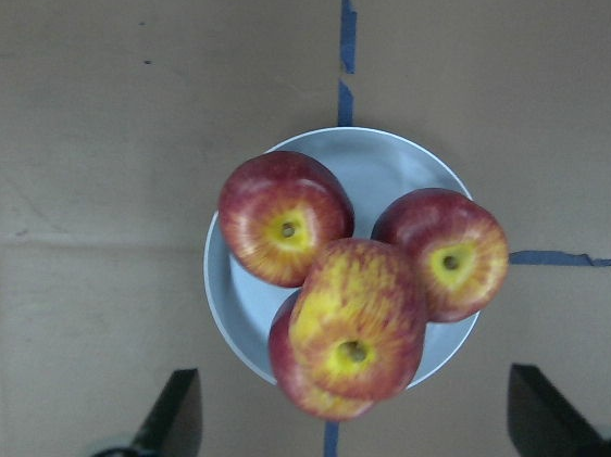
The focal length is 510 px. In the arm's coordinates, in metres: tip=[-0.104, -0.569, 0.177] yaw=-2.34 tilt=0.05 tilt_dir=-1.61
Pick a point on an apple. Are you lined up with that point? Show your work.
Apple: at (284, 206)
Where the gripper would land: (338, 326)
Error right in the picture ≈ -0.023 m
Error up in the picture ≈ 0.046 m
Picture right, in the arm's axes = (cos(yaw), sin(yaw)) = (cos(-2.34), sin(-2.34)) = (-0.696, -0.718)
Picture up, in the arm's axes = (-sin(yaw), cos(yaw)) = (0.718, -0.696)
Move = error right × picture right + error up × picture up = -0.023 × (-0.696, -0.718) + 0.046 × (0.718, -0.696) = (0.049, -0.016) m
New position = tip + move = (-0.104, -0.569) + (0.049, -0.016) = (-0.055, -0.585) m
Length of the move = √(0.049² + (-0.016)²) = 0.052 m
Lined up (within 0.02 m)? 0.052 ≥ 0.02, so no
